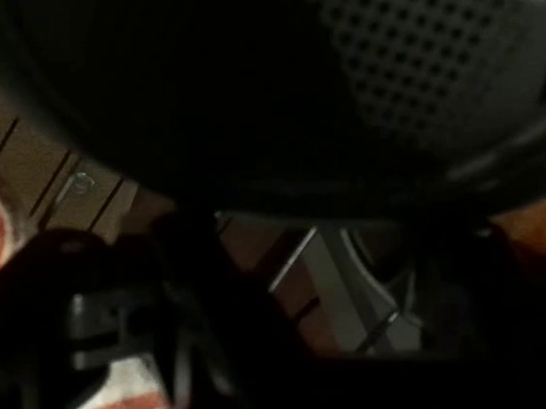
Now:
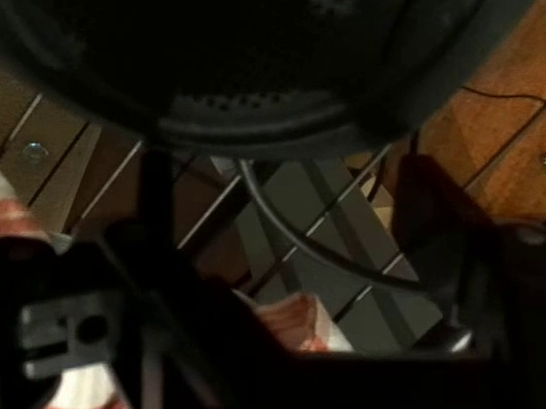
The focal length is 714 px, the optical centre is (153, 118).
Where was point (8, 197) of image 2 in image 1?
hidden
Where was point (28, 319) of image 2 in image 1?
on the gripper
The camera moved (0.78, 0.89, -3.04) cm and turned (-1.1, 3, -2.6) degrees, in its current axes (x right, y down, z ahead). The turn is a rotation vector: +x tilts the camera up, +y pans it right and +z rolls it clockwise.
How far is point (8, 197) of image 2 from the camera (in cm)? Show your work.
Match in image 1: hidden, so can't triangulate
Depth by eye: about 18.1 cm
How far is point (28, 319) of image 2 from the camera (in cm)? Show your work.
Match in image 1: it moves with the camera, so can't triangulate
Depth by eye: about 10.5 cm
